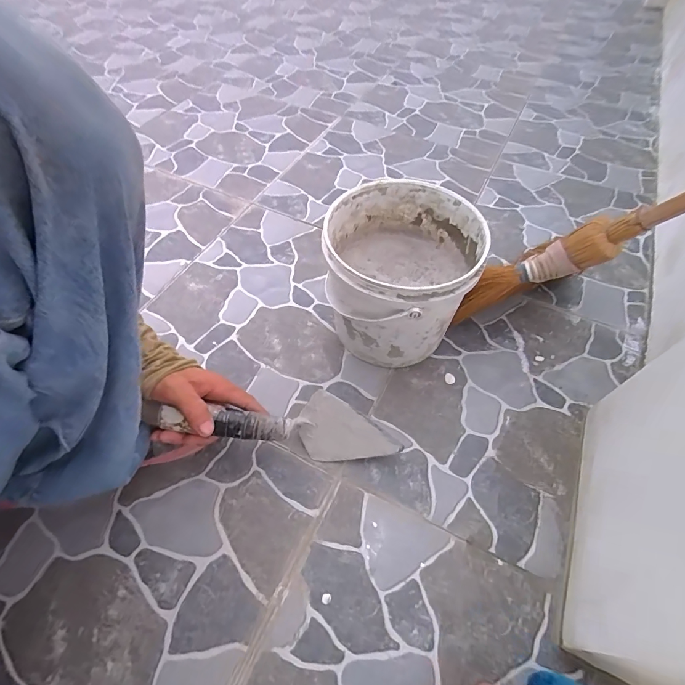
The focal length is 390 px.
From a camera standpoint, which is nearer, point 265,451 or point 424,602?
point 424,602

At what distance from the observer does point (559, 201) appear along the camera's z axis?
0.830 meters

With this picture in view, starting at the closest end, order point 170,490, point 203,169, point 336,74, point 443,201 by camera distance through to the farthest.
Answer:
point 170,490
point 443,201
point 203,169
point 336,74

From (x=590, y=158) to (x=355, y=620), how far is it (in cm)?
109.5

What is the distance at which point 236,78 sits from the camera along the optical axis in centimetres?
107.2

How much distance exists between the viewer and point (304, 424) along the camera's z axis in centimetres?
49.5

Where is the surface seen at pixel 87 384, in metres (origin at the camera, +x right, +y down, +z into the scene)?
(-0.179, 0.030, 0.272)

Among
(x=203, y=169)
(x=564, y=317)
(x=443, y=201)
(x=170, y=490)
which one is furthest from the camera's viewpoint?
(x=203, y=169)

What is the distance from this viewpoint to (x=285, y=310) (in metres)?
0.642

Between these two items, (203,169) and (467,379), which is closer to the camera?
(467,379)

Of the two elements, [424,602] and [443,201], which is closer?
[424,602]

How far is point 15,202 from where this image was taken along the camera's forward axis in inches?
6.42

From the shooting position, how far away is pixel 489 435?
1.694 ft

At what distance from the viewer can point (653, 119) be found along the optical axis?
3.445 ft

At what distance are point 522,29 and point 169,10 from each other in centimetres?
128.1

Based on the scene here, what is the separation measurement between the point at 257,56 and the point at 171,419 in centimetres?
123.2

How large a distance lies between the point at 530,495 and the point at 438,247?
13.91 inches

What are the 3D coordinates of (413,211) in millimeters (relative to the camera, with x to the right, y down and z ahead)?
(104, -191, 567)

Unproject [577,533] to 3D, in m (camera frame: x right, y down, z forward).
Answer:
(0.271, 0.220, 0.447)

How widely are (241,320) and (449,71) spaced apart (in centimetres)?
103.7

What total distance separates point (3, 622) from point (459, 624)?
464mm

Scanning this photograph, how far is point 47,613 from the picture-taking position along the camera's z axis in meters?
0.397

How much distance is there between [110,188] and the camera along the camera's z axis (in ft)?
0.651
